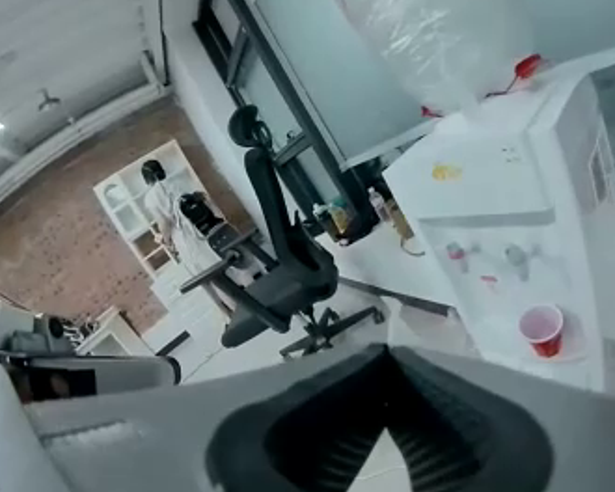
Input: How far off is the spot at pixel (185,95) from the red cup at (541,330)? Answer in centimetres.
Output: approximately 365.2 cm
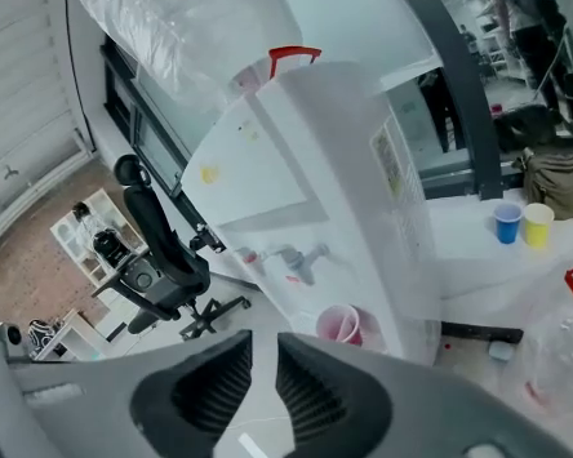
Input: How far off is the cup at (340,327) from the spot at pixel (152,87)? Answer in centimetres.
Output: approximately 196.3 cm
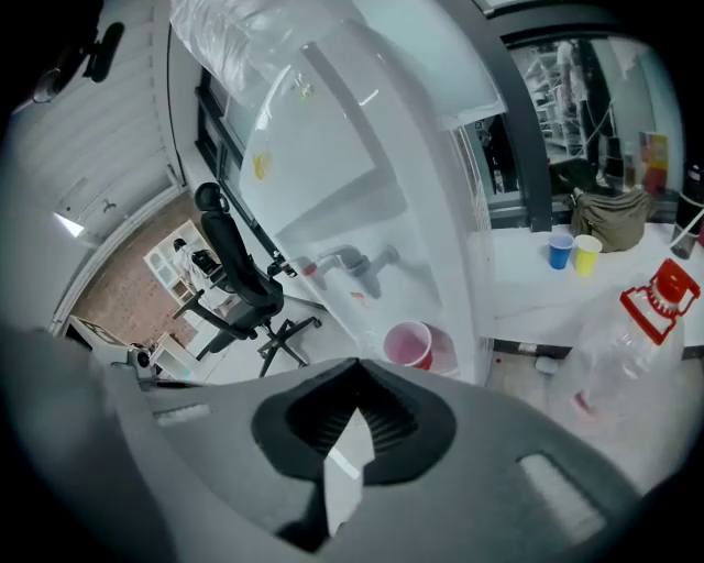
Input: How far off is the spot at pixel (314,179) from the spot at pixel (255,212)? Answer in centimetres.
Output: approximately 18.6 cm
